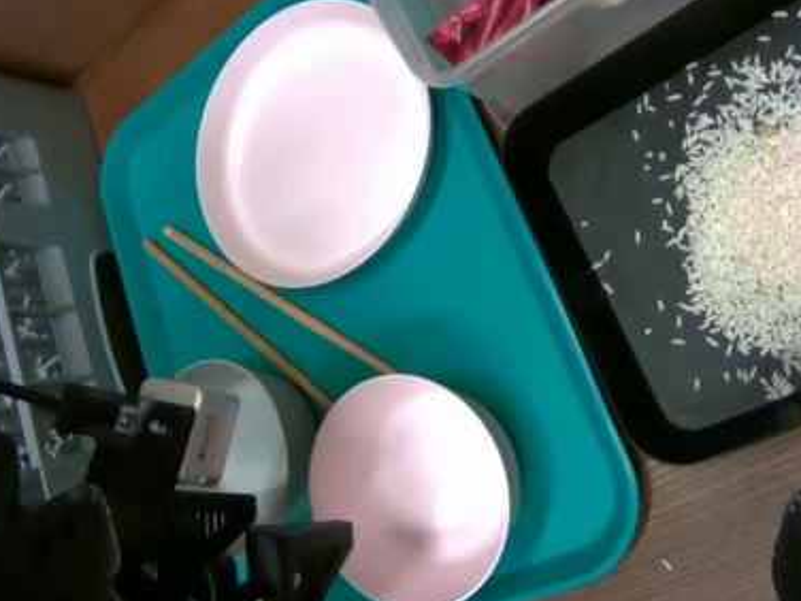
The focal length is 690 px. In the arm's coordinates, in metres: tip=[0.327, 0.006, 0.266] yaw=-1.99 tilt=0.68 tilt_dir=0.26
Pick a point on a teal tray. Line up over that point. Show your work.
Teal tray: pixel (450, 305)
Where the gripper would land: (698, 387)
Error right in the image ≈ -0.137 m
Error up in the image ≈ 0.041 m
Image right, in the arm's axes = (cos(yaw), sin(yaw)) = (cos(-1.99), sin(-1.99)) = (-0.407, -0.913)
Image up, in the arm's axes = (-sin(yaw), cos(yaw)) = (0.913, -0.407)
Move = error right * image right + error up * image up = -0.137 * (-0.407, -0.913) + 0.041 * (0.913, -0.407) = (0.093, 0.108) m
New position = tip + move = (0.327, 0.006) + (0.093, 0.108) = (0.420, 0.114) m
Distance to move = sqrt(0.093^2 + 0.108^2) = 0.143 m
Already lined up (within 0.02 m)? 0.143 >= 0.02, so no
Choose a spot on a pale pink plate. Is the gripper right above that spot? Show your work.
Pale pink plate: pixel (312, 139)
Where the gripper would land: (698, 387)
Error right in the image ≈ -0.238 m
Error up in the image ≈ 0.151 m
Image right, in the arm's axes = (cos(yaw), sin(yaw)) = (cos(-1.99), sin(-1.99)) = (-0.407, -0.913)
Image up, in the arm's axes = (-sin(yaw), cos(yaw)) = (0.913, -0.407)
Move = error right * image right + error up * image up = -0.238 * (-0.407, -0.913) + 0.151 * (0.913, -0.407) = (0.235, 0.156) m
New position = tip + move = (0.327, 0.006) + (0.235, 0.156) = (0.562, 0.162) m
Distance to move = sqrt(0.235^2 + 0.156^2) = 0.282 m
Lined up (within 0.02 m)? 0.282 >= 0.02, so no
